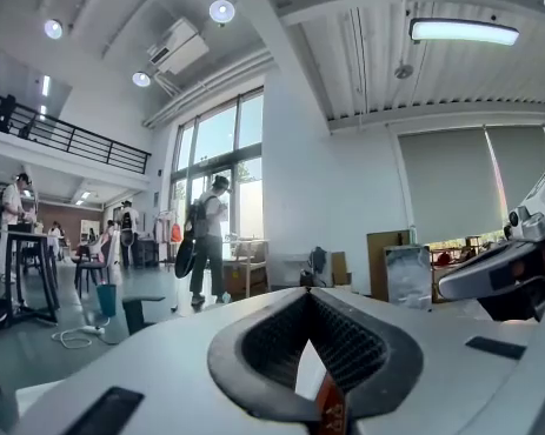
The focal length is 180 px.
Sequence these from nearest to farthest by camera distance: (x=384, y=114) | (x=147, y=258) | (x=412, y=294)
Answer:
(x=412, y=294), (x=384, y=114), (x=147, y=258)

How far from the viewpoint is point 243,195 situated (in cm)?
429.6

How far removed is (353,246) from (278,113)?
3.20 metres

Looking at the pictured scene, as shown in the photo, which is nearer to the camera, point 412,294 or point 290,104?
point 412,294

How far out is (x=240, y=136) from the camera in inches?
179.30

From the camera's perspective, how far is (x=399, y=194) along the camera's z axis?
240.9 cm

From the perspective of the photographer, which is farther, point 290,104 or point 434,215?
point 290,104

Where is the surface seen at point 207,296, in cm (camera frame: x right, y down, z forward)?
(-94.8, 114.0, 248.1)

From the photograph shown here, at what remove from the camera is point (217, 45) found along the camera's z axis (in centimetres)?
391.1

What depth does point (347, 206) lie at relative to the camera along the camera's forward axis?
9.169 feet

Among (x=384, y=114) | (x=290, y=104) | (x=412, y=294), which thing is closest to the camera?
(x=412, y=294)

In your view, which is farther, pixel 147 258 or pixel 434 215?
pixel 147 258

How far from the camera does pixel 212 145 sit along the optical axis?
5056 millimetres

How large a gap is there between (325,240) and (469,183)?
9.152ft

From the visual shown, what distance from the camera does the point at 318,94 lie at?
212.2 centimetres

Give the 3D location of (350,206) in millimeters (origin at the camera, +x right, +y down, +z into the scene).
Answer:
(1292, -177, 2777)

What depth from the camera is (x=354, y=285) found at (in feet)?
8.66

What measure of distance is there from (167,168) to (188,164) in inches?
39.84

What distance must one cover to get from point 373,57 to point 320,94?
0.94 meters

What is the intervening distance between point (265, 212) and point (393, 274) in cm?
244.2

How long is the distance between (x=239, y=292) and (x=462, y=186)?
4.09 metres

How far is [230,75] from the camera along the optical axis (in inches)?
164.71

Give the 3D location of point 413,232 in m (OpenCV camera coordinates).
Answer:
(2.170, 0.275, 2.238)
